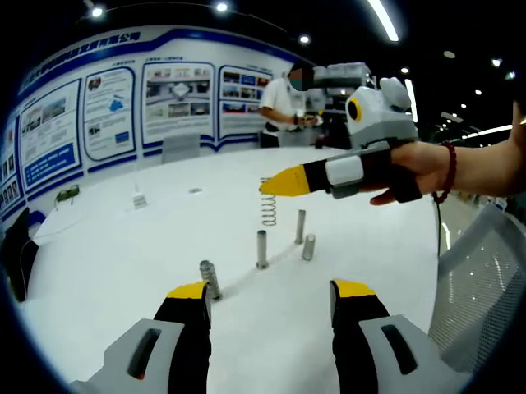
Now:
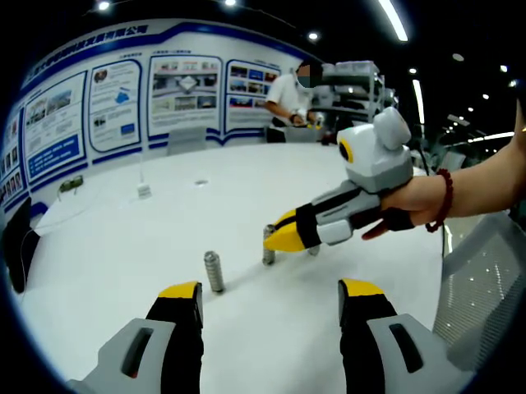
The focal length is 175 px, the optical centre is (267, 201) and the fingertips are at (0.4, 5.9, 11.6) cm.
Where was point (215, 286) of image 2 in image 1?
[212, 293]
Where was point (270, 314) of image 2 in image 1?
[266, 318]
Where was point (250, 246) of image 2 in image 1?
[244, 253]
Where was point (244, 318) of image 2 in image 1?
[241, 323]
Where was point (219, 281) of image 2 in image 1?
[215, 288]
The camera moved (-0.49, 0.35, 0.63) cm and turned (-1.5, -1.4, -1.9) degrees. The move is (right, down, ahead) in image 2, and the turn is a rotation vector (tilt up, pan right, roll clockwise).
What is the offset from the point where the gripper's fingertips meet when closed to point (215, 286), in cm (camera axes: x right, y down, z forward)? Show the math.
Same point in image 1: (212, 293)
Lens distortion: too large to triangulate
Depth ≈ 16.9 cm
Right of the camera ≈ -5.6 cm
Down from the camera ≈ 9.3 cm
From the fingertips = (right, down, depth) − fingertips = (-5.6, 9.3, 16.9) − (0.4, 5.9, 11.6) = (-6.0, 3.4, 5.3) cm
Between the fingers? no
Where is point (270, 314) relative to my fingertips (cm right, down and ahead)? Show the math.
Same point in image 1: (266, 318)
Lens distortion: too large to triangulate
Depth ≈ 15.3 cm
Right of the camera ≈ 0.4 cm
Down from the camera ≈ 11.7 cm
From the fingertips = (right, down, depth) − fingertips = (0.4, 11.7, 15.3) − (0.4, 5.9, 11.6) = (0.0, 5.8, 3.7) cm
Between the fingers? no
